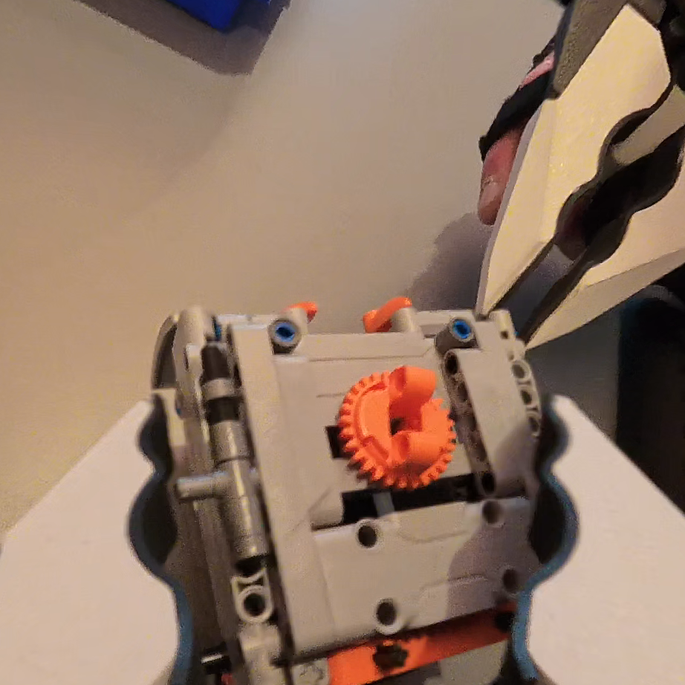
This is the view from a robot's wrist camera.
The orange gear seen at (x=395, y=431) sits 0.14 meters from the camera.
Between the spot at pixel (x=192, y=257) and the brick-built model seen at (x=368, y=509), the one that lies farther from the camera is the spot at pixel (x=192, y=257).
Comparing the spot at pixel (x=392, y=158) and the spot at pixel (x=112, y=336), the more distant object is the spot at pixel (x=392, y=158).
